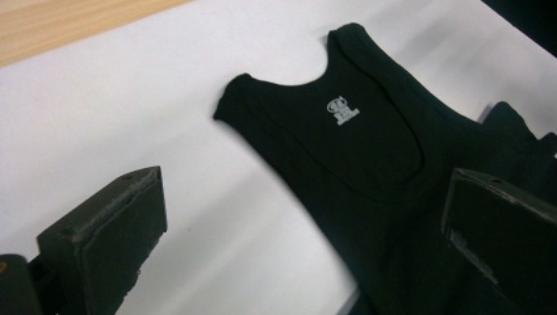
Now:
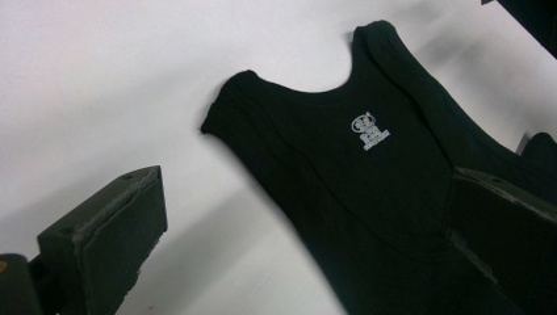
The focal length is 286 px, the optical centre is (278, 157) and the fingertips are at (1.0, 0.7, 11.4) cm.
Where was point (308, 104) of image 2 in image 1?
[291, 94]
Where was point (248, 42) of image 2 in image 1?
[244, 52]
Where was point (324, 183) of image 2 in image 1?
[306, 150]
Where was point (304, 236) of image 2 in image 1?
[298, 193]
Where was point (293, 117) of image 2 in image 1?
[280, 104]
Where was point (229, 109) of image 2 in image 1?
[232, 102]
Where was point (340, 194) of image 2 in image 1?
[319, 158]
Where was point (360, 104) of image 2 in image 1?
[334, 90]
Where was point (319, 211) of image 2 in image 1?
[304, 171]
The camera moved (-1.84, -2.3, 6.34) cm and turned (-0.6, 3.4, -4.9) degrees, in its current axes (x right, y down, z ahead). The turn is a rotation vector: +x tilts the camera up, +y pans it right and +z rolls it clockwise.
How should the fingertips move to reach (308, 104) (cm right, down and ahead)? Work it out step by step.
Match in image 1: (291, 94)
Lens distortion: small
With the camera's turn undone = (291, 94) rotated by (0.6, -3.4, 4.9) degrees = (280, 92)
Shift in x = 280 - 308 = -28 px
Pixels from centre = 280 - 278 = 2 px
Depth = (focal length * move right - pixels from centre * move ahead) / shift = (286 * (-1.84) - 2 * 6.34) / (-28) = (-526.24 - 12.68) / (-28) = -538.92 / (-28) = 19.2 cm
Right of the camera = (x - centre x) * depth / focal length = (308 - 278) * 19.2 / 286 = 2.0 cm
Down from the camera = (y - centre y) * depth / focal length = (104 - 157) * 19.2 / 286 = -3.6 cm
Offset = (right, down, depth) - fingertips = (2.0, -3.6, 19.2) - (1.0, 0.7, 11.4) = (1.0, -4.3, 7.8) cm
Is that point where the fingertips would close? no
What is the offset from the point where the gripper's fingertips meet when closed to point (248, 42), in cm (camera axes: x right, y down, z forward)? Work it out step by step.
Match in image 1: (244, 52)
Lens distortion: small, but the shift is too small to rely on once the turn is undone
Estimated depth ≈ 20.1 cm
Right of the camera = (x - centre x) * depth / focal length = (248 - 278) * 20.1 / 286 = -2.1 cm
Down from the camera = (y - centre y) * depth / focal length = (42 - 157) * 20.1 / 286 = -8.1 cm
Offset = (right, down, depth) - fingertips = (-2.1, -8.1, 20.1) - (1.0, 0.7, 11.4) = (-3.1, -8.8, 8.7) cm
Is that point where the fingertips would close? no
